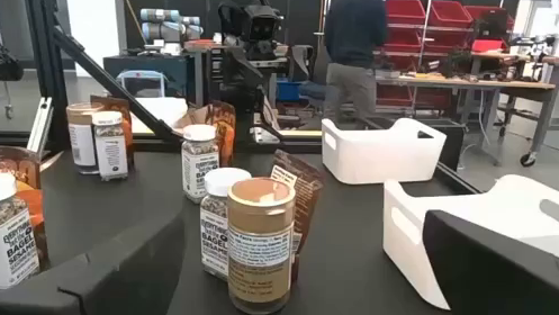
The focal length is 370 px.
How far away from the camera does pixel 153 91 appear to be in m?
2.692

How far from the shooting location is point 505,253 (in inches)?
2.98

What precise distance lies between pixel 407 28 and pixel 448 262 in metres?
4.718

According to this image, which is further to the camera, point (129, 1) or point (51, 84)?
point (129, 1)

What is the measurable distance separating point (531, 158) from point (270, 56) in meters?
3.655

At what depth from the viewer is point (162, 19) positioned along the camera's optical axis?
2918 millimetres

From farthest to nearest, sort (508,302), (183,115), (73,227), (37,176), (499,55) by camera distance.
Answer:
(499,55) → (183,115) → (73,227) → (37,176) → (508,302)

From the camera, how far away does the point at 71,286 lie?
0.060 meters

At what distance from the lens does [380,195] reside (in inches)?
23.15

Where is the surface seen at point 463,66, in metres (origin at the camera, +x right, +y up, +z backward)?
(1.725, 0.848, -3.430)

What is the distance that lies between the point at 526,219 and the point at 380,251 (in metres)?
0.174

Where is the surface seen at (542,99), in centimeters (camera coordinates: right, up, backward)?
(230.1, 50.7, -320.2)

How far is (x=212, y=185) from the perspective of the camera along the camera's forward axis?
33.8 centimetres

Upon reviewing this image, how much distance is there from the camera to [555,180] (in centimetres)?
307.6

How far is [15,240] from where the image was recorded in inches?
12.77

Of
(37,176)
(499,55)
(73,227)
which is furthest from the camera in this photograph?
(499,55)

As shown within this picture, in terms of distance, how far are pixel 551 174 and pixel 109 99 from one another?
3755 millimetres

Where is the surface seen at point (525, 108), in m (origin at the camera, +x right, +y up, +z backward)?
(2.758, 0.548, -4.100)

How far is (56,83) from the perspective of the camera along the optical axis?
684mm

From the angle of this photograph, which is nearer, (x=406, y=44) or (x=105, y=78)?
(x=105, y=78)

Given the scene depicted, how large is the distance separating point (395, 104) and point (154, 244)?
437.3 centimetres

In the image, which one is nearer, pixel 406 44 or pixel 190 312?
pixel 190 312

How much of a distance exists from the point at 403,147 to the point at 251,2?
0.353 m
